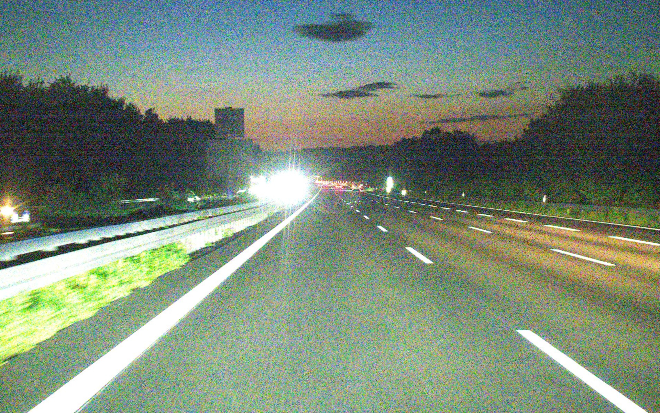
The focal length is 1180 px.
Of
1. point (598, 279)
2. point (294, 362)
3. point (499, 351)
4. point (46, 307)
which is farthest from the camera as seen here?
point (598, 279)

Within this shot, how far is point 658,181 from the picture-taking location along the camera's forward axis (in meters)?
64.0

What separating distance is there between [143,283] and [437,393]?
9272 mm

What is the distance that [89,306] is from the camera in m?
13.6

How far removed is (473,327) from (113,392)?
5.46 meters

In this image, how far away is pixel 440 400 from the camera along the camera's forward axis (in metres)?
8.55

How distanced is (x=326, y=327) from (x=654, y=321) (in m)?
3.98

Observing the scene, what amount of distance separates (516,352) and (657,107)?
56.6 m

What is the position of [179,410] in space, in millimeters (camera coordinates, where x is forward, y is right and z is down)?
(8109, -1018, 1422)

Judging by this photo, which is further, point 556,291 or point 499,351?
point 556,291

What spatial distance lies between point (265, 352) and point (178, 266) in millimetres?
10328

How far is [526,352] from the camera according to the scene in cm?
1111

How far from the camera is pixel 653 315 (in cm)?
1459

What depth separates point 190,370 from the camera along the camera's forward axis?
9.86 metres

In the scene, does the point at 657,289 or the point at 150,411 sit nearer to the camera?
the point at 150,411

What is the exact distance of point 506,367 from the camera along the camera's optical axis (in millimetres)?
10106

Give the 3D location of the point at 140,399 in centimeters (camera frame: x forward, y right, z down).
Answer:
(853, -135, 142)

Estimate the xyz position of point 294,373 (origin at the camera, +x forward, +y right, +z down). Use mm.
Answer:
(9682, -274, 1397)

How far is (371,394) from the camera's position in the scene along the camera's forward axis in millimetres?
8867

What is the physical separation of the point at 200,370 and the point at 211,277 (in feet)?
31.6

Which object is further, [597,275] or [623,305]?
[597,275]

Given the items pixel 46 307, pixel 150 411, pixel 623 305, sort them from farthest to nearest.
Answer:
1. pixel 623 305
2. pixel 46 307
3. pixel 150 411

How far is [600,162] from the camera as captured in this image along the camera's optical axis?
7307 cm
